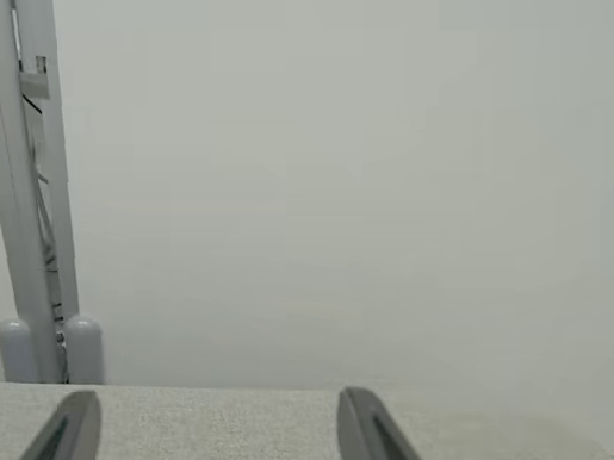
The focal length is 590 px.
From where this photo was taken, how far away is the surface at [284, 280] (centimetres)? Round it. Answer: 62 centimetres
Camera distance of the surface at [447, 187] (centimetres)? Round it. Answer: 60 centimetres
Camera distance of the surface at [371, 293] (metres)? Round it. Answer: 0.64 metres
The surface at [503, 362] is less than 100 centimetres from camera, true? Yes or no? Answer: yes
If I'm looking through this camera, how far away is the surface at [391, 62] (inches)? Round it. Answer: 22 inches
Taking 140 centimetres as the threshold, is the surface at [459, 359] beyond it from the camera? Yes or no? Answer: no
